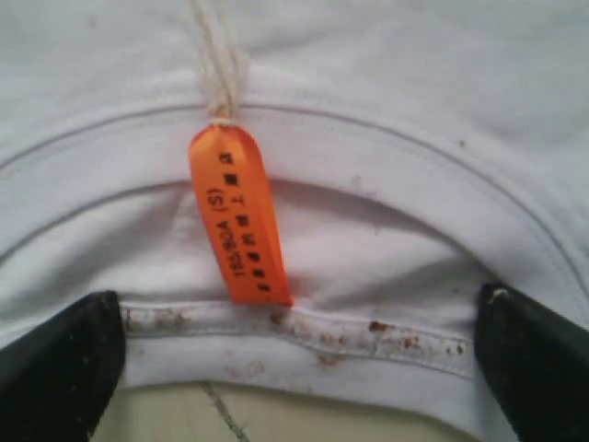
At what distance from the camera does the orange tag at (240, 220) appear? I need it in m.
0.103 m.
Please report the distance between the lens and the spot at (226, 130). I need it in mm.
100 mm.
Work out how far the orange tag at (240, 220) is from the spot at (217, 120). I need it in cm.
2.6 cm.
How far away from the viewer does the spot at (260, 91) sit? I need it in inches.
4.4 in.
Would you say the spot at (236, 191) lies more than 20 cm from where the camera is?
No.
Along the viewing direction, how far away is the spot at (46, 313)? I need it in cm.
12.3 cm.
